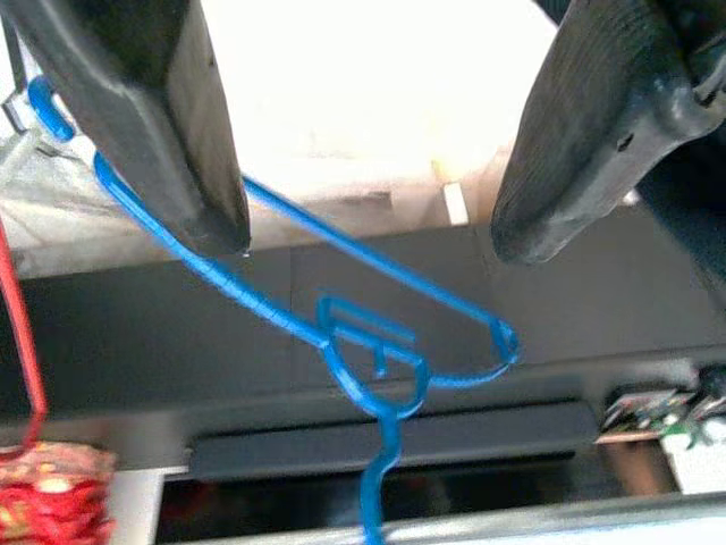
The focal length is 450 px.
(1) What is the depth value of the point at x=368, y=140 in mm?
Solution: 1035 mm
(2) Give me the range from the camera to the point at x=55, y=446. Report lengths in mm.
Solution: 881 mm
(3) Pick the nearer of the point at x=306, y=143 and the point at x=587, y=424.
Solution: the point at x=587, y=424
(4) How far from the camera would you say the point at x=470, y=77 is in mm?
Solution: 917 mm
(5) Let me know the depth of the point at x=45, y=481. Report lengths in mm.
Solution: 863 mm
